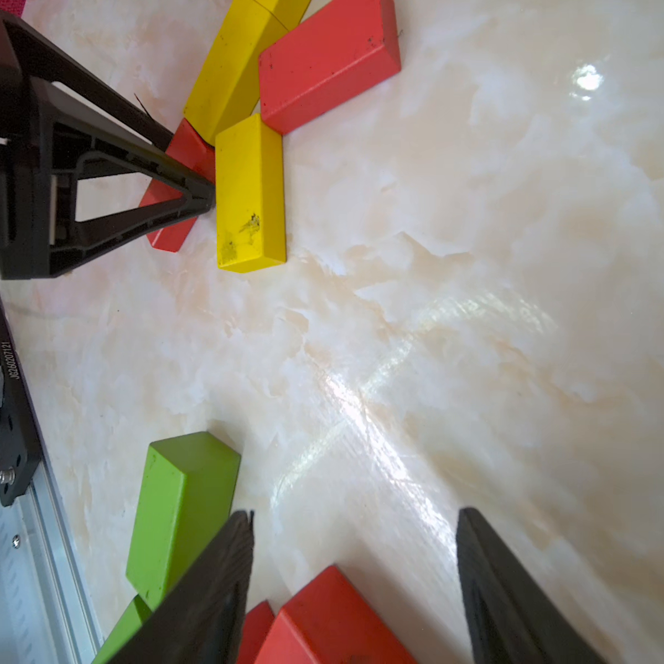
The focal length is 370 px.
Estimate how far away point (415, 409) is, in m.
0.13
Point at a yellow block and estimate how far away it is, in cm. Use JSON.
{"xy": [249, 192], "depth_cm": 16.1}
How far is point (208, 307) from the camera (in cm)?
19.6
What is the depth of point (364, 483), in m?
0.14
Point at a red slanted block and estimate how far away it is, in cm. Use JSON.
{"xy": [327, 628], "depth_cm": 12.2}
